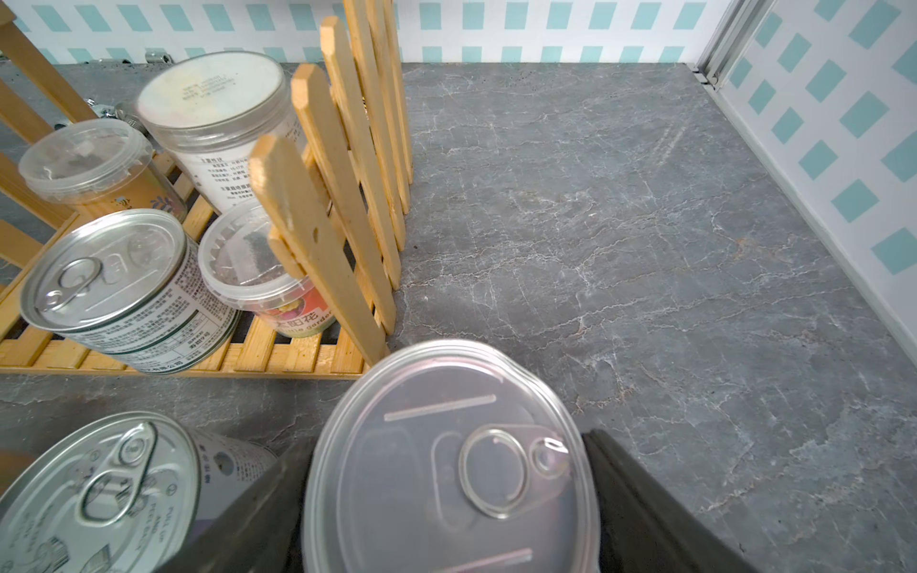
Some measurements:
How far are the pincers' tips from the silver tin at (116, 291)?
20.0 cm

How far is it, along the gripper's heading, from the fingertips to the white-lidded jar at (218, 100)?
15.6 cm

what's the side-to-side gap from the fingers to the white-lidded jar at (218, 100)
14.5 cm to the left

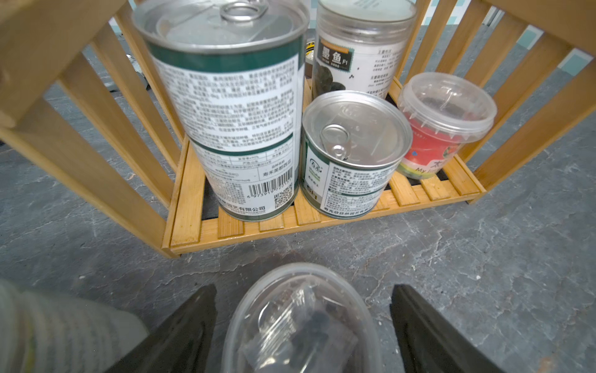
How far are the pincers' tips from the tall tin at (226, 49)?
9.9 cm

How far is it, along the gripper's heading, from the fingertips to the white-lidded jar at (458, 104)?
11.2 cm

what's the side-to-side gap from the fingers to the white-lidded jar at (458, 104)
12.6 cm to the right

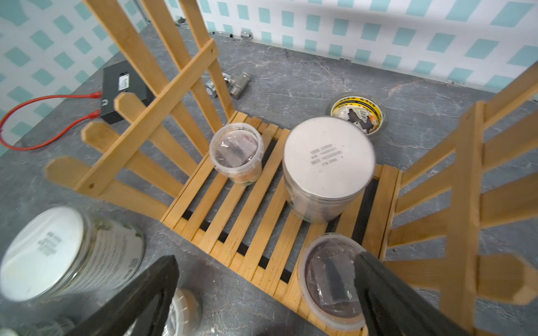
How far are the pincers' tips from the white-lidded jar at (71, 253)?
22.0 cm

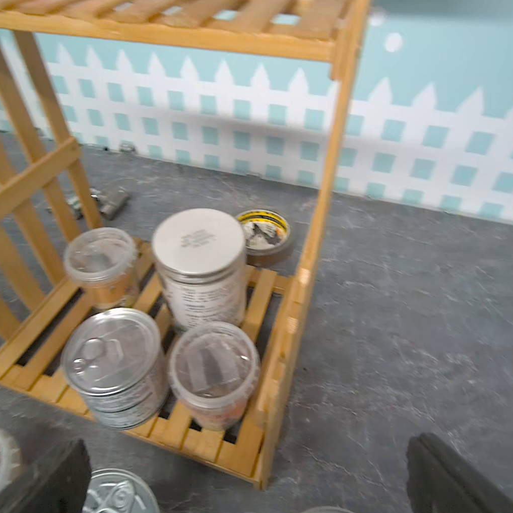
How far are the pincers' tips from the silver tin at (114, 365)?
20.6 cm

